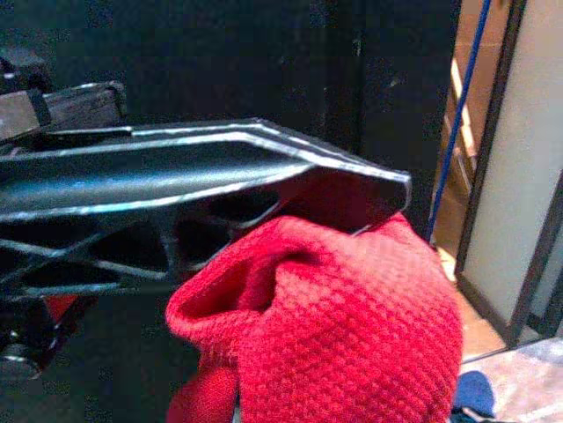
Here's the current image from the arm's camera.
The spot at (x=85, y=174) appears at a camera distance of 2.6 inches.
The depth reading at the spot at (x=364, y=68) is 10.1 inches.
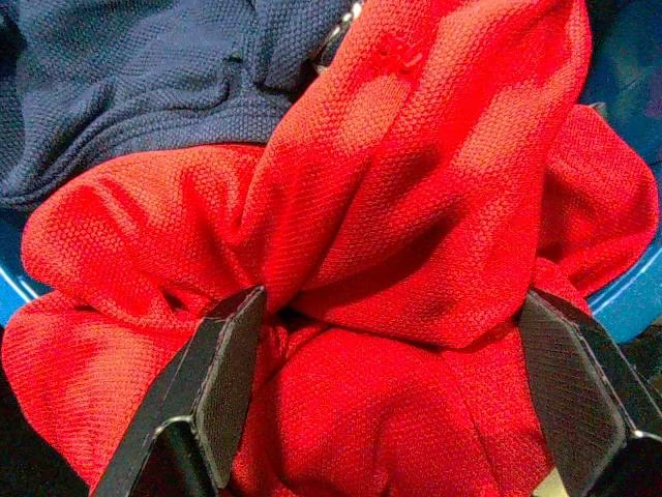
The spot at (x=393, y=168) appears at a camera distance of 3.2 inches.
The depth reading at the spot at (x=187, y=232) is 3.8 inches.
